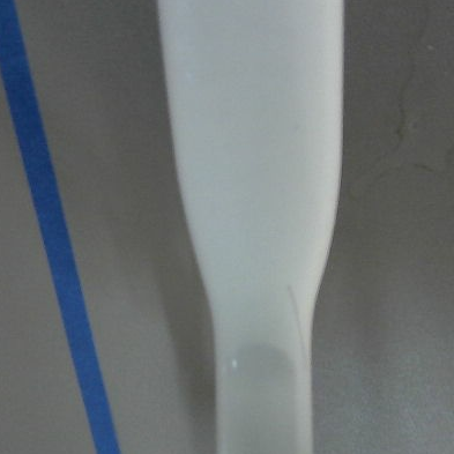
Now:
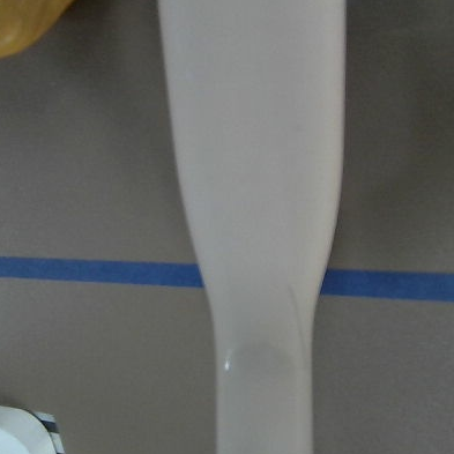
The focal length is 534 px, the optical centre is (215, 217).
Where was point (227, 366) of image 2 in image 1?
moved
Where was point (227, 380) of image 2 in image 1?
moved
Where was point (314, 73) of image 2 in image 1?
moved
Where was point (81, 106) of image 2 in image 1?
out of view
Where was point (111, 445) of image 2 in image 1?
out of view
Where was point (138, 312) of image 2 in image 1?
out of view
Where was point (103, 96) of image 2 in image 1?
out of view
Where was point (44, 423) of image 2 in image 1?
out of view
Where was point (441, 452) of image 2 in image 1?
out of view
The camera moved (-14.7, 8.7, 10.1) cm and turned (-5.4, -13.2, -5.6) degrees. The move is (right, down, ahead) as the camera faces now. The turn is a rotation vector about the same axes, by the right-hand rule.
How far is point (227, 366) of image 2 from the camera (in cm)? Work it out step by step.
In image 1: it moved, so can't triangulate
Estimated depth ~ 13.3 cm
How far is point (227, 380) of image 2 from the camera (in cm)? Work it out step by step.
In image 1: it moved, so can't triangulate
Estimated depth ~ 13.3 cm
